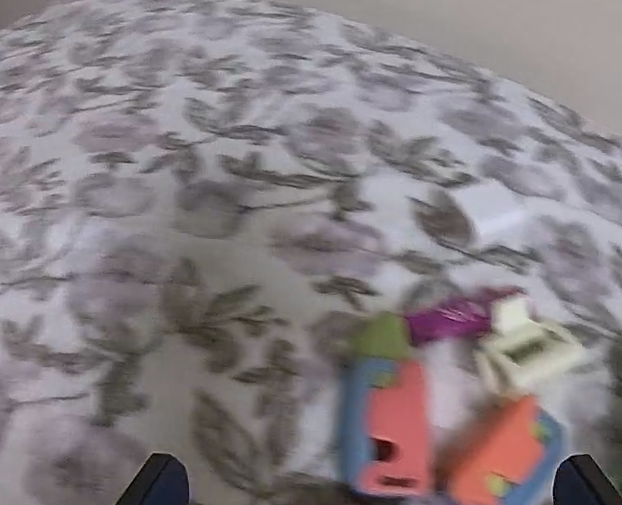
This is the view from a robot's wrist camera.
> depth from camera for the surface at x=364, y=424
Use cm.
From the viewpoint of this photo, the surface at x=364, y=424 is 22.7 cm away.
> The surface at x=546, y=206 nearer to the lens than the surface at x=536, y=108?
Yes.
> the surface at x=213, y=419 further than 10 cm from cam
Yes.
> How far off is the surface at x=536, y=108 from the surface at x=610, y=9, in cm?
Straight-line distance, the surface at x=610, y=9 to the surface at x=536, y=108: 12.6 cm.
